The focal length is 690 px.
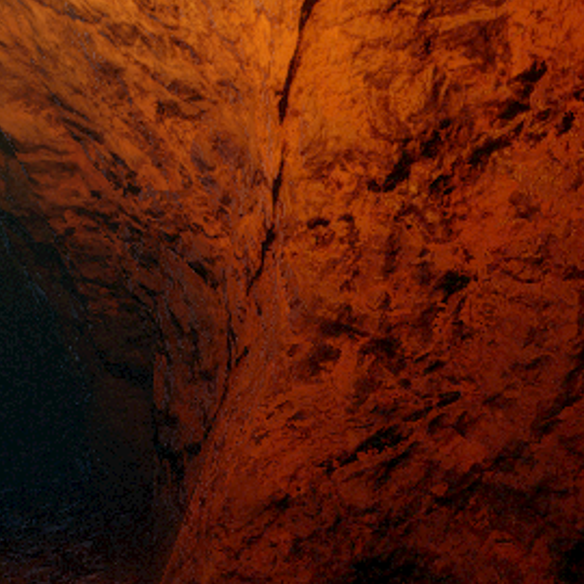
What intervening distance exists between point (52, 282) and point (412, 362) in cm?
432

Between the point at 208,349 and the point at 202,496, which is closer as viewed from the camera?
the point at 202,496

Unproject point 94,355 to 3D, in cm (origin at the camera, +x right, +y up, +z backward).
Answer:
(-155, -55, -592)

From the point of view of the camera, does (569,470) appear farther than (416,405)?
No

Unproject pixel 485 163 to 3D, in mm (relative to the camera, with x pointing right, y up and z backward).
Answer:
(626, 405, -2170)

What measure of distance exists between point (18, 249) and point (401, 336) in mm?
4564

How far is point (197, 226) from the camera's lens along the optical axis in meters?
4.19

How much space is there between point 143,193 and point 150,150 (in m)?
0.32

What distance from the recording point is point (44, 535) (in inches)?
203

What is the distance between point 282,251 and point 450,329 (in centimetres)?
84

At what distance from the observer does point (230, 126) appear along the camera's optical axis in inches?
142

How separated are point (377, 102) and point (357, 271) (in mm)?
575

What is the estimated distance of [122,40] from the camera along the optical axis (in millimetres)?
4030

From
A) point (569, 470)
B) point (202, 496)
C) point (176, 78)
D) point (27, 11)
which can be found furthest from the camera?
point (27, 11)

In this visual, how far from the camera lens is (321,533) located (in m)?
2.29

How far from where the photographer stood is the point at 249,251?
3.53m

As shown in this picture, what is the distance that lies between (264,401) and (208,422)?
1.43 meters

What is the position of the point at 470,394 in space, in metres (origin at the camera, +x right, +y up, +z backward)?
(0.60, -0.35, -2.22)

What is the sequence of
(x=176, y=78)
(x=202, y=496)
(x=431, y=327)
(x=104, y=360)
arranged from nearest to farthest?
(x=431, y=327) < (x=202, y=496) < (x=176, y=78) < (x=104, y=360)

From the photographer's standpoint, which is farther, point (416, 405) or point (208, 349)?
point (208, 349)

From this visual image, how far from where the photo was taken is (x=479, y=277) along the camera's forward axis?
2.17m

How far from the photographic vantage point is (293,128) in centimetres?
267

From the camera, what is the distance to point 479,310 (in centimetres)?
219
